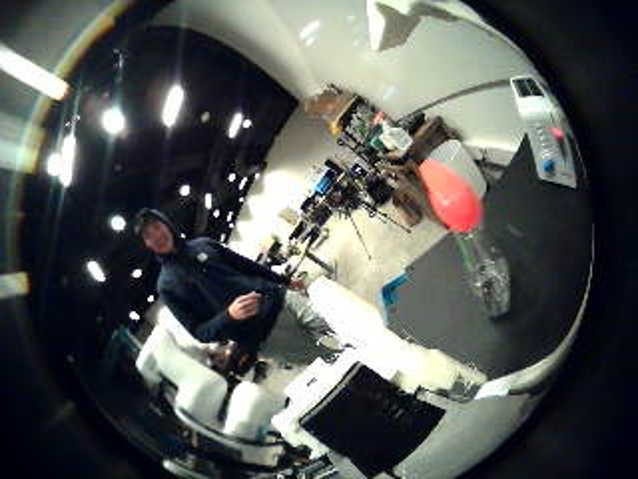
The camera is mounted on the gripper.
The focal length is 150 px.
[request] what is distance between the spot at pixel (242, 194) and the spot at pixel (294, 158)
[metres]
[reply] 2.71
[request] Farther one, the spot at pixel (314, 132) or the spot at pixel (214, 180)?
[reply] spot at pixel (314, 132)
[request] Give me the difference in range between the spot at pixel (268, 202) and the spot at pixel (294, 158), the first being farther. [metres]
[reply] 0.81
